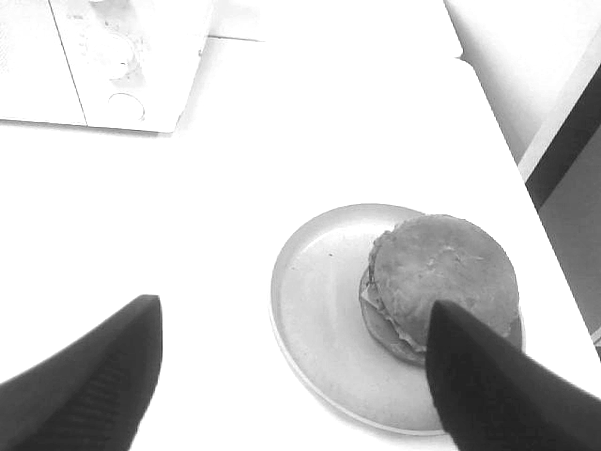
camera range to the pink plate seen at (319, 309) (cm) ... 38.7
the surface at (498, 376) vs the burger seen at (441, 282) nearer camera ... surface at (498, 376)
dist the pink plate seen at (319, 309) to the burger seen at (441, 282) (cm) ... 11.5
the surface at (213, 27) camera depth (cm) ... 70.9
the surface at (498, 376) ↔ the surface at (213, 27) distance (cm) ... 70.9
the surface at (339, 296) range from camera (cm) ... 39.7
